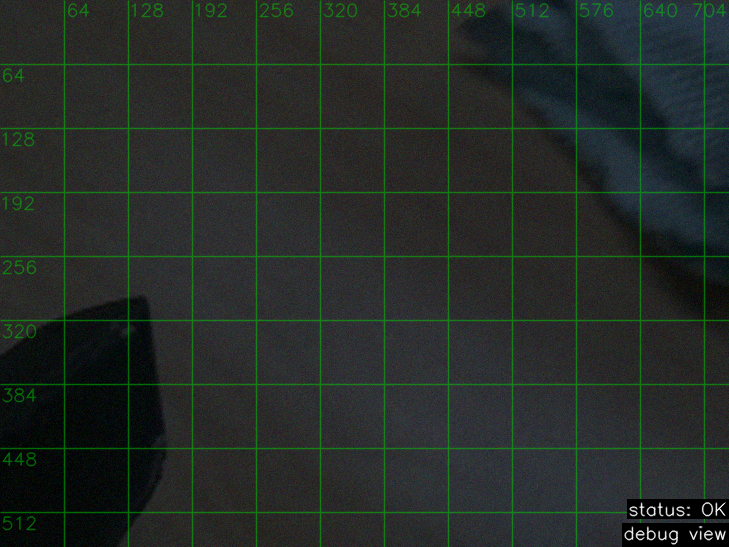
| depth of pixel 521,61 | 7.8 inches |
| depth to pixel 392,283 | 7.0 inches |
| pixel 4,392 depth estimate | 2.7 inches |
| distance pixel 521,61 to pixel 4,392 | 6.5 inches |
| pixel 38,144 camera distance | 8.2 inches |
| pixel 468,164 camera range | 7.6 inches |
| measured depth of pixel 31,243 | 7.6 inches |
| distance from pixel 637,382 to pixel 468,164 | 2.9 inches |
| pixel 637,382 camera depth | 6.3 inches |
